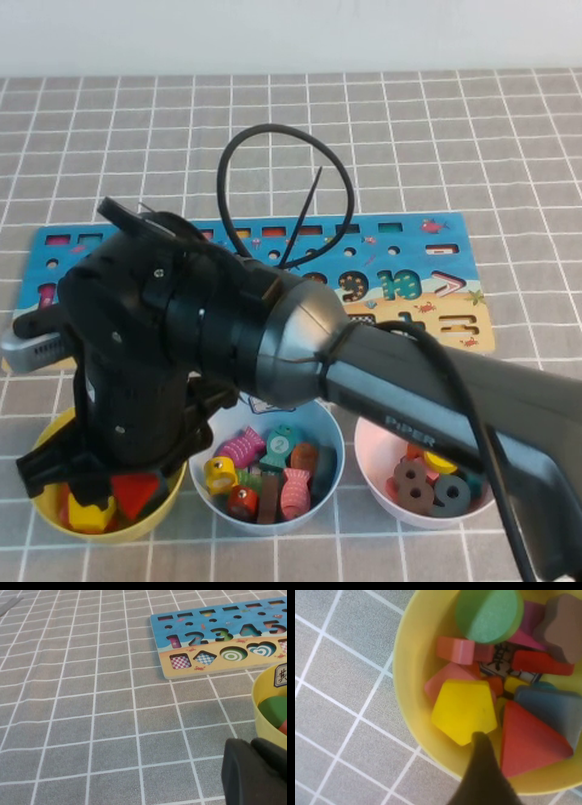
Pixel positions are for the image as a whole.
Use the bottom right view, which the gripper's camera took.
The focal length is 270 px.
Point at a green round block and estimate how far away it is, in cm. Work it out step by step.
Pixel: (488, 614)
Opposite edges: (455, 617), (522, 617)
Apparent size = 522 - 455 = 67 px
Real size ≈ 3.4 cm
Depth = focal length × real size / apparent size = 270 × 3.4 / 67 = 13.7 cm
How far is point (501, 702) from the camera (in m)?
0.16
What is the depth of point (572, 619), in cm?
12.6
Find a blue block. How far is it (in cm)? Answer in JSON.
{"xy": [555, 708], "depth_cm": 13.2}
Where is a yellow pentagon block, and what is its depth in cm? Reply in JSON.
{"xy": [465, 712], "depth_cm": 13.8}
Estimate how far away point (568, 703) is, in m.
0.13
